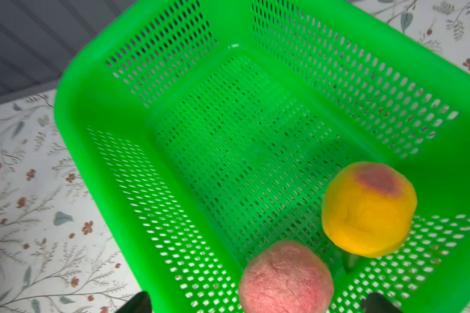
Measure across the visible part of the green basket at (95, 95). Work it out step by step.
True span ≈ 27.3 cm
Endpoints: (127, 260), (465, 72)
Span in the image = √((465 − 127)² + (260 − 72)²) = 387 px
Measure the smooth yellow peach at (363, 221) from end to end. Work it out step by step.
True span ≈ 6.9 cm
Endpoints: (354, 254), (381, 164)
Span in the image = √((381 − 354)² + (254 − 164)²) = 94 px
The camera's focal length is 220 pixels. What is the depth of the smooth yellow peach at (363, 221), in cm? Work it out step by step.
Distance = focal length × true span / span in the image = 220 × 6.9 / 94 = 16.1 cm
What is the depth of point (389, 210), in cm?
16.0
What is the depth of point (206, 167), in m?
0.279
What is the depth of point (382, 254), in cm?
17.2
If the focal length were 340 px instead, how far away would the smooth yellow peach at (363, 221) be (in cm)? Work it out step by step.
Distance = focal length × true span / span in the image = 340 × 6.9 / 94 = 25.0 cm
